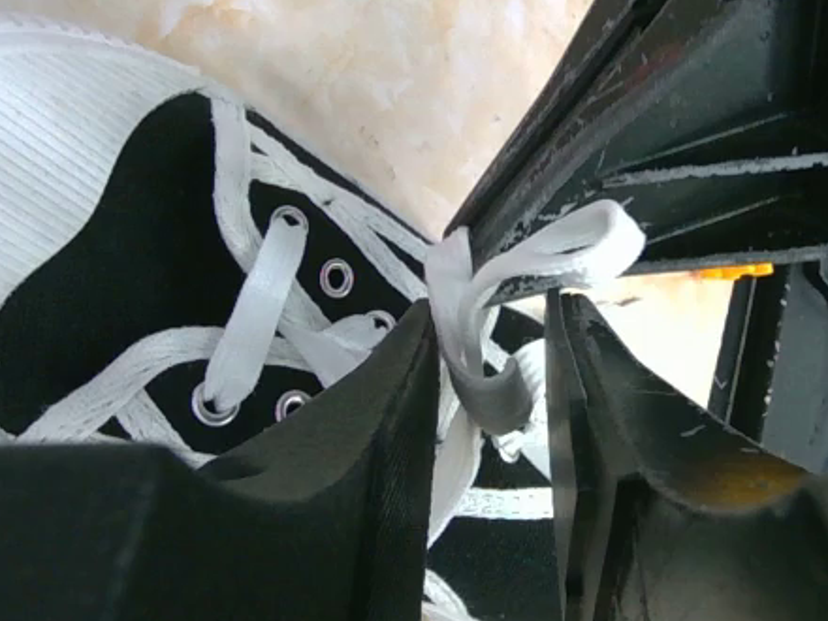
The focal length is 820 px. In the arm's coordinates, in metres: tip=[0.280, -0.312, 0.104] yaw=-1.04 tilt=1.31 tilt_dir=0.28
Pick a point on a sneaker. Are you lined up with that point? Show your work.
Sneaker: at (32, 251)
Going straight down, the gripper lands at: (276, 367)
Offset right in the image ≈ -0.069 m
Offset up in the image ≈ 0.009 m
Image right, in the arm's axes = (cos(yaw), sin(yaw)) = (cos(-1.04), sin(-1.04)) = (0.506, -0.862)
Image up, in the arm's axes = (-sin(yaw), cos(yaw)) = (0.862, 0.506)
Move = offset right · image right + offset up · image up = -0.069 · (0.506, -0.862) + 0.009 · (0.862, 0.506) = (-0.027, 0.064) m
New position = tip + move = (0.280, -0.312) + (-0.027, 0.064) = (0.253, -0.248) m
Distance to move = √((-0.027)² + 0.064²) = 0.069 m
Lined up (within 0.02 m)? 0.069 ≥ 0.02, so no
